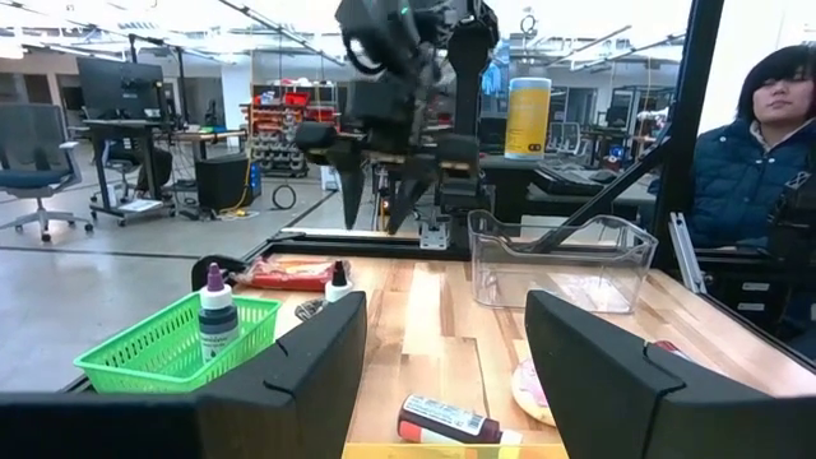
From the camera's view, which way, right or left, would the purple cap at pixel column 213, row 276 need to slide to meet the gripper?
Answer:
right
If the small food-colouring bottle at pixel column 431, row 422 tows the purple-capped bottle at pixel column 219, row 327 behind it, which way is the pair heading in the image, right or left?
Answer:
right
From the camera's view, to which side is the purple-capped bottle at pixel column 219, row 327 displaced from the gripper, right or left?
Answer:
left
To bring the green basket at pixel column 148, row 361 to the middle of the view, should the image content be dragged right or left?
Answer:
right
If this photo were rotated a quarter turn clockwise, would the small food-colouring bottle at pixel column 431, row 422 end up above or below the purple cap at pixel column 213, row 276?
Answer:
below
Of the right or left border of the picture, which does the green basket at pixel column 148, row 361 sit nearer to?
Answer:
left
